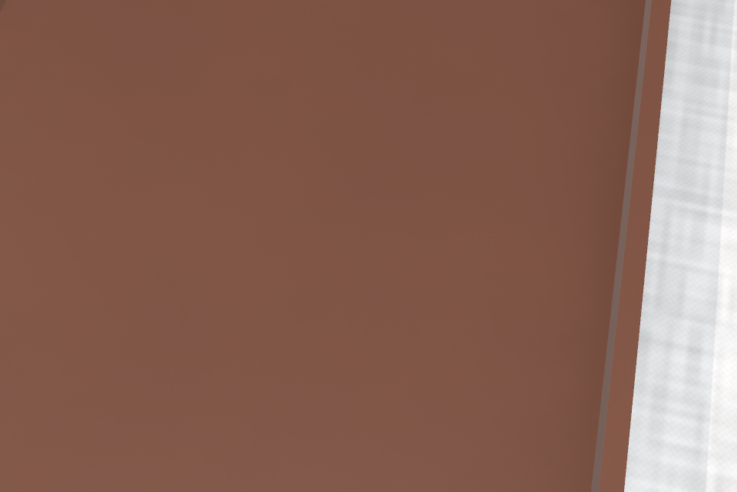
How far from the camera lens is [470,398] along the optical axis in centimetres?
38.5

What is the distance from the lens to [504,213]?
1.388ft

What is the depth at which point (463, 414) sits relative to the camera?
0.382 metres

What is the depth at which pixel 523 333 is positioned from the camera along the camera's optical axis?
1.308 feet

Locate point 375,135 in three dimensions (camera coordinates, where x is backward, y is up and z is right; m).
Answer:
(-0.438, 0.036, 0.002)

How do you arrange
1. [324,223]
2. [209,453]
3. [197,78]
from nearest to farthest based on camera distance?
[209,453]
[324,223]
[197,78]

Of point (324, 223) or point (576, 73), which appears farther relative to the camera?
point (576, 73)

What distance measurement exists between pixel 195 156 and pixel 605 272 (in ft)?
0.443

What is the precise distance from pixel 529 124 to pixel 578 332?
80 mm

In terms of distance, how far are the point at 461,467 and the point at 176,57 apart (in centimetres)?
17.4

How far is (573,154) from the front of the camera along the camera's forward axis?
17.23 inches

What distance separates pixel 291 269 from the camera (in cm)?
40.7

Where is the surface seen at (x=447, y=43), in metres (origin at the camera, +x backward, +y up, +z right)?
(-0.463, 0.070, 0.028)

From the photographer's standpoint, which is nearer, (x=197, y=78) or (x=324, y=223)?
(x=324, y=223)

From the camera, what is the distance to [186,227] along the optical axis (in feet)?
1.358

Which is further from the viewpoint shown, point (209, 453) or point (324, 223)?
point (324, 223)

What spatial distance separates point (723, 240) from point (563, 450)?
9.6 cm

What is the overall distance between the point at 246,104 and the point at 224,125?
0.038ft

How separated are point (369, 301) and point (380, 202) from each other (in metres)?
0.037

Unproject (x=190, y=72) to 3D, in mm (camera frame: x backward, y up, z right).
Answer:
(-449, 58, -60)

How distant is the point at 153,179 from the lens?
0.424 m

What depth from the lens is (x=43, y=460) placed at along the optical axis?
368 millimetres

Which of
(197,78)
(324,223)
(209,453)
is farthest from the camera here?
(197,78)
